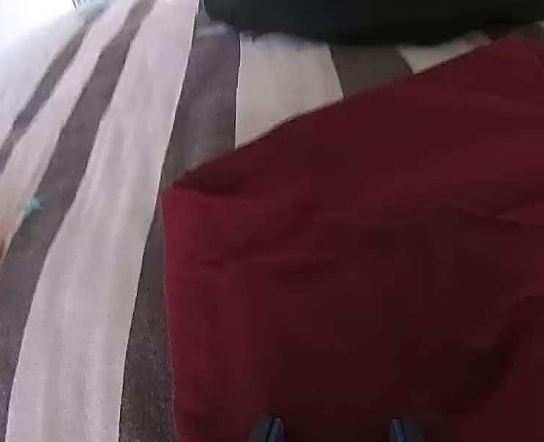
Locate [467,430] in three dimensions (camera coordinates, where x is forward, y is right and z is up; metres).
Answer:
(0.098, 0.049, -0.052)

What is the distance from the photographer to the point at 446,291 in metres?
0.124

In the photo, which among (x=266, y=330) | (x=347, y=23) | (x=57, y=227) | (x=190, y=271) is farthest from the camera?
(x=347, y=23)

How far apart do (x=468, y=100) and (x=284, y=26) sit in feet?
0.535

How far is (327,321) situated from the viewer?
5.11 inches

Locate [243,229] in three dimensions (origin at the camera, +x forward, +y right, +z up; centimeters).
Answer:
(16.4, -1.0, -0.3)

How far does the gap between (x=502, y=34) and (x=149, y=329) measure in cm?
25.5

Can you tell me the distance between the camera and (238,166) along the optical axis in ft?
0.628

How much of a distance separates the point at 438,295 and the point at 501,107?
0.104m

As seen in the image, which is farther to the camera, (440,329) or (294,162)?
(294,162)

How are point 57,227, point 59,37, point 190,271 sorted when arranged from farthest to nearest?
point 59,37
point 57,227
point 190,271

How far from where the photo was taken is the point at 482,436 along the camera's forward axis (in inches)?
3.75

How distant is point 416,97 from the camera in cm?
19.5

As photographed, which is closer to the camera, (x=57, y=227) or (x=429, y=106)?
(x=429, y=106)

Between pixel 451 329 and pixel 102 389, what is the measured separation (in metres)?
0.118

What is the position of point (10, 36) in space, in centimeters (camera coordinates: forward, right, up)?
(174.0, -122.7, 91.3)

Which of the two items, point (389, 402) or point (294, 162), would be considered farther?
point (294, 162)

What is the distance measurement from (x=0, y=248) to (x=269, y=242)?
0.588 ft

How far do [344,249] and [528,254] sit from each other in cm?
5.9

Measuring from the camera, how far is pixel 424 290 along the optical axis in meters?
0.127

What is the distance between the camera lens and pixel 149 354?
150mm

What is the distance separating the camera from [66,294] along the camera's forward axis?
0.611 ft

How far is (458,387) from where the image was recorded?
10.6 cm
